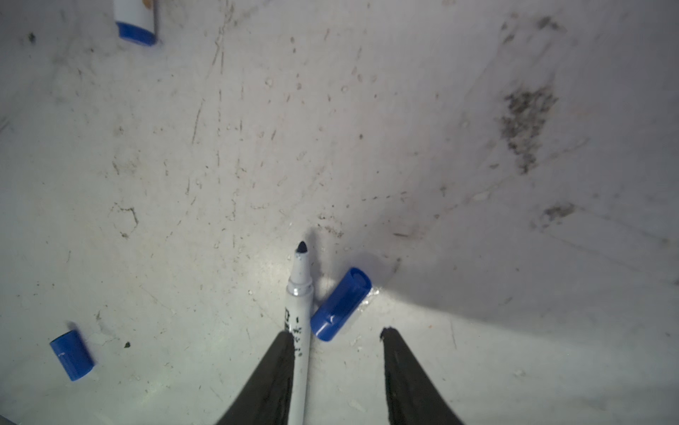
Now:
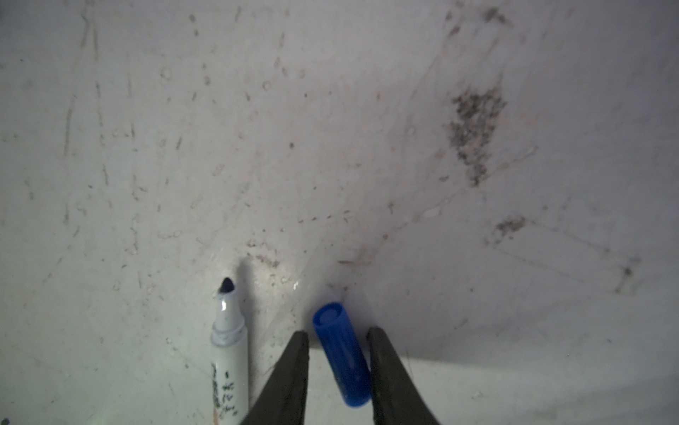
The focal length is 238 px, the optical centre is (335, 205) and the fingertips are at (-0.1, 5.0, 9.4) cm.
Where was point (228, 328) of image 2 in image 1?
[301, 282]
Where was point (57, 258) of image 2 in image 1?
[178, 220]
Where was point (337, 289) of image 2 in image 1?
[391, 259]
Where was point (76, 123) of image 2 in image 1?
[202, 119]
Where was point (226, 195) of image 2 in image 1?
[305, 176]
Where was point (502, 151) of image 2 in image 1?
[551, 142]
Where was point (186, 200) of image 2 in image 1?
[275, 179]
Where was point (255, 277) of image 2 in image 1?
[322, 245]
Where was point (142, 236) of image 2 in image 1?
[239, 206]
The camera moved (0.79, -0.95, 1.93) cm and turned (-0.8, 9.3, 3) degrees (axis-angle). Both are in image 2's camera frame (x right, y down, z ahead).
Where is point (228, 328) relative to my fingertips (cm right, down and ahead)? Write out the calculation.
In image 1: (301, 282)
Lens distortion: small
Corrected for the turn = (301, 282) rotated by (0.8, -9.3, -3) degrees = (265, 284)
Disparity in y = 284 - 328 = -44 px
Pixels from centre = 284 - 205 = 79 px
Depth = (focal length * move down - pixels from centre * move ahead) / disparity = (238 * (-0.95) - 79 * 1.93) / (-44) = (-226.1 - 152.47) / (-44) = -378.57 / (-44) = 8.6 cm
Right of the camera ≈ -3.9 cm
Down from the camera ≈ 4.2 cm
From the fingertips = (right, down, depth) - fingertips = (-3.9, 4.2, 8.6) - (-0.1, 5.0, 9.4) = (-3.8, -0.8, -0.8) cm
Between the fingers? maybe
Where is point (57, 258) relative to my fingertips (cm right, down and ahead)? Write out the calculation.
In image 1: (178, 220)
Lens distortion: small
Corrected for the turn = (178, 220) rotated by (0.8, -9.3, -3) degrees = (117, 229)
Disparity in x = 117 - 57 = 60 px
Pixels from centre = 117 - 335 = -218 px
Depth = (focal length * move right - pixels from centre * move ahead) / disparity = (238 * 0.79 - (-218) * 1.93) / 60 = (188.02 - (-420.74)) / 60 = 608.76 / 60 = 10.1 cm
Right of the camera ≈ -11.9 cm
Down from the camera ≈ 2.1 cm
From the fingertips = (right, down, depth) - fingertips = (-11.9, 2.1, 10.1) - (-0.1, 5.0, 9.4) = (-11.8, -2.9, 0.7) cm
Between the fingers? no
